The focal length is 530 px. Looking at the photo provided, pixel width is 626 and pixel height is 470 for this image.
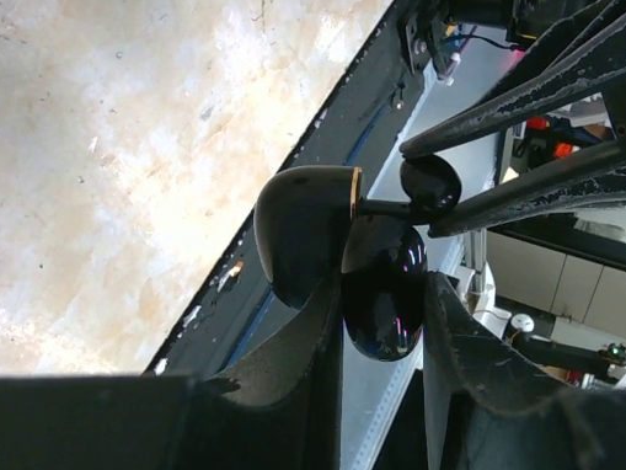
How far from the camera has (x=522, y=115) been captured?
0.12 metres

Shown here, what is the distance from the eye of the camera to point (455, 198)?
13.3 centimetres

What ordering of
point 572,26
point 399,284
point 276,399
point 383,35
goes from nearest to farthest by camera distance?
point 276,399 → point 399,284 → point 572,26 → point 383,35

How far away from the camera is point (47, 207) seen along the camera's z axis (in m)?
0.22

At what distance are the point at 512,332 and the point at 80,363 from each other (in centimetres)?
94.0

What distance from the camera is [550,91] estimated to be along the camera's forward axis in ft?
0.39

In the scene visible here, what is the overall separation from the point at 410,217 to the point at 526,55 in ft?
0.22

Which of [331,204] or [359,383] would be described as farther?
[359,383]

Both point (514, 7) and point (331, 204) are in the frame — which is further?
point (514, 7)

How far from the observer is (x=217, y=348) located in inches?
13.72

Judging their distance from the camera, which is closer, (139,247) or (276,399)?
(276,399)

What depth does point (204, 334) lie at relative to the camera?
33.5 cm

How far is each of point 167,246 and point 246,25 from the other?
122mm

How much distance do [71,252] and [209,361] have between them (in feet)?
0.45

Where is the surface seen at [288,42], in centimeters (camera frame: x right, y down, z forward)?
(-1.4, -11.4, 31.6)

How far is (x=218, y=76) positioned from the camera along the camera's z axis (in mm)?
276

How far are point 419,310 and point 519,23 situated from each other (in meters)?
0.39

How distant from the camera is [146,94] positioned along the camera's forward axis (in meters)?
0.24

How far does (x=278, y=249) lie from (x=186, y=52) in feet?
0.48

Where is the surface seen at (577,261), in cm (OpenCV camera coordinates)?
(232.7, 23.7, 441.7)

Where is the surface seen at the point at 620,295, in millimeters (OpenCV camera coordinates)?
(2666, 535, 4305)

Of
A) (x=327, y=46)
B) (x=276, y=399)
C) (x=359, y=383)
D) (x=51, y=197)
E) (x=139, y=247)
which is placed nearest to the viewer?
(x=276, y=399)

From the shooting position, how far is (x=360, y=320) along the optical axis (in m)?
0.13
